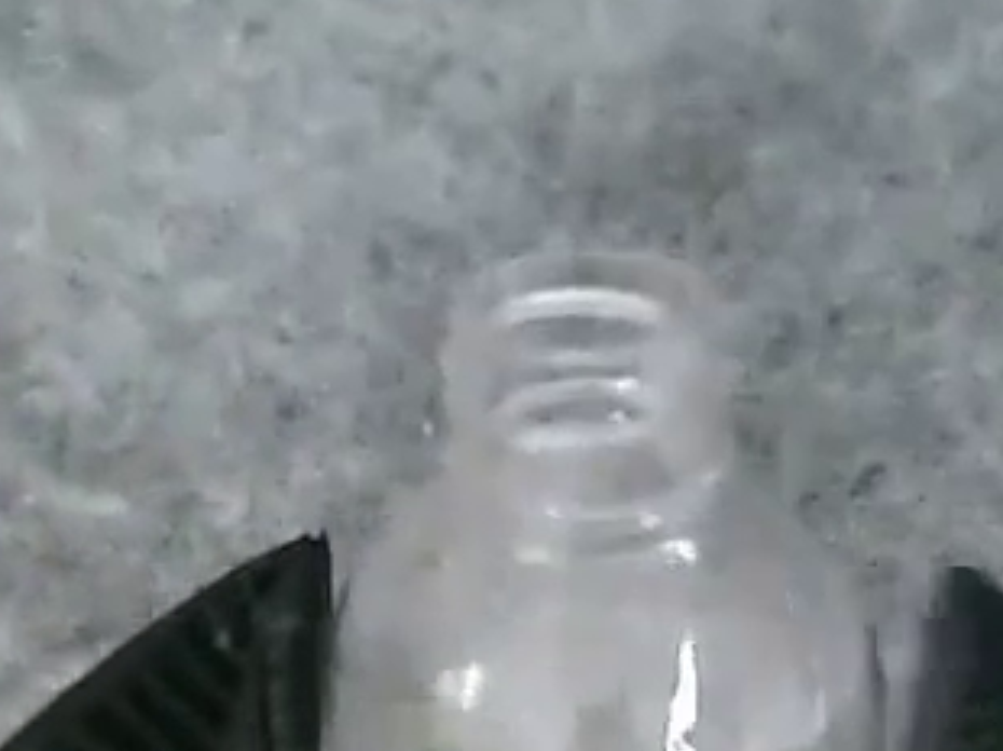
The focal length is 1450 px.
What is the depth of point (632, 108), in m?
0.116
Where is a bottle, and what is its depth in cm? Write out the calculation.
Location: (609, 739)
Edge pixels: (334, 694), (881, 694)
Apparent size = 881 - 334 = 547 px
Real size ≈ 4.6 cm
Distance = focal length · real size / apparent size = 1450 · 4.6 / 547 = 12.2 cm
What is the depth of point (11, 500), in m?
0.133
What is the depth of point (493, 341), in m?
0.122
